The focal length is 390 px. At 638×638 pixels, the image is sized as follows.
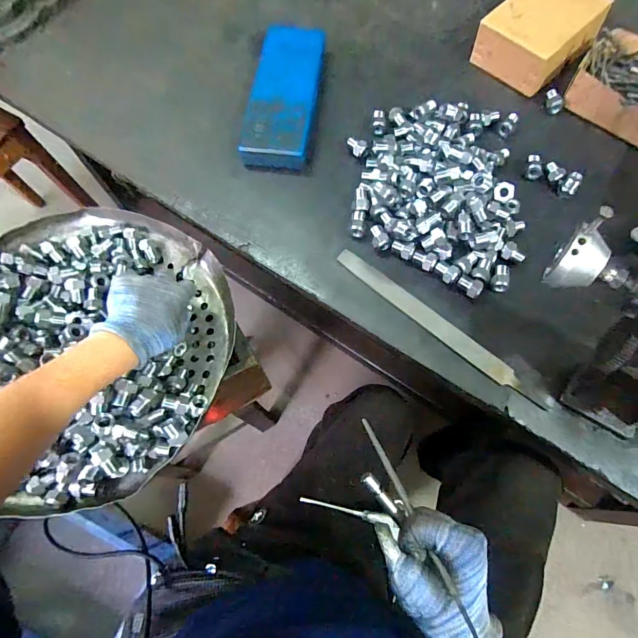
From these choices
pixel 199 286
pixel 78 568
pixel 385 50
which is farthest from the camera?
pixel 78 568

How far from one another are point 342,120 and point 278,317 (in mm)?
578

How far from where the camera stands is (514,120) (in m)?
0.571

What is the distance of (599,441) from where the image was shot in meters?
0.400

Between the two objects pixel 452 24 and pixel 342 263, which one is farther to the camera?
pixel 452 24

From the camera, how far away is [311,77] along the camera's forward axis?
0.594m

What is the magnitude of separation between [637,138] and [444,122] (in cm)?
27.8

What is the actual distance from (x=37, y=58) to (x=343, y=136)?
484 mm

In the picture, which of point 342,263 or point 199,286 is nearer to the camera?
point 342,263

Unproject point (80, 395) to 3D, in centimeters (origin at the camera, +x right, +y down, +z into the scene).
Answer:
(-21.5, 7.0, 36.7)

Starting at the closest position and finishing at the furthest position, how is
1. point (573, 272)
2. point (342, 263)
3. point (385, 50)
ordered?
point (573, 272) < point (342, 263) < point (385, 50)

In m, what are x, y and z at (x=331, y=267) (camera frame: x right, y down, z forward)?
(0.018, -0.064, 0.503)

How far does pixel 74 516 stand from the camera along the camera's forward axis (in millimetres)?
792

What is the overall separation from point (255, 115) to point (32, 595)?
3.387 feet

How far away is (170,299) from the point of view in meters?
0.459

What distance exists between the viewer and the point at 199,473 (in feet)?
3.182

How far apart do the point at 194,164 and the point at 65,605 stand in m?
0.971

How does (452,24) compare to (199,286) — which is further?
(452,24)

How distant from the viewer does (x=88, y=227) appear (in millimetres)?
582

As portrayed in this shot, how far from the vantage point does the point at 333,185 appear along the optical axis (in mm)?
545

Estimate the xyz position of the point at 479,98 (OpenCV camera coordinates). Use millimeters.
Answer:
(245, -334, 605)

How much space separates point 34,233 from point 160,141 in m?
0.217

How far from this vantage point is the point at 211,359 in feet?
1.712
